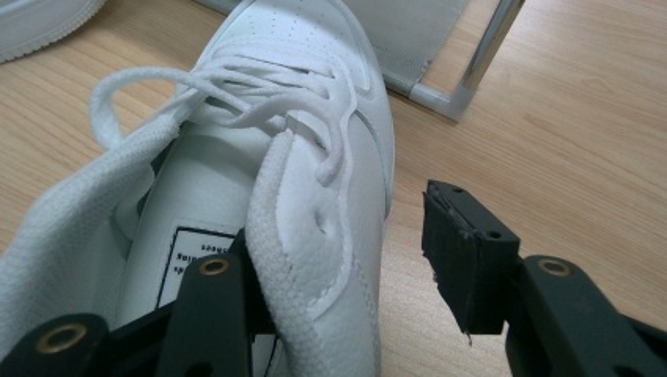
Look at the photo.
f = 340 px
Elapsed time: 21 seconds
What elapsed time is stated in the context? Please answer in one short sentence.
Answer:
The stated elapsed time is 21 seconds.
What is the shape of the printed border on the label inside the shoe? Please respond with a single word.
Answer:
Rectangular
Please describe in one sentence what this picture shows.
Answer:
The picture shows a white lace-up shoe on a light wood-grain surface, with black gripper jaws in the foreground, part of another white item at the upper left, and a grey object with a metallic frame behind the shoe.
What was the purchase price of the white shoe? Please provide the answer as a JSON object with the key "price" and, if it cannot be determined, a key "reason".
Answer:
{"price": null, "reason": "The purchase price cannot be determined from the photo."}
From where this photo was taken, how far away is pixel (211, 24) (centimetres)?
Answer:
24.3
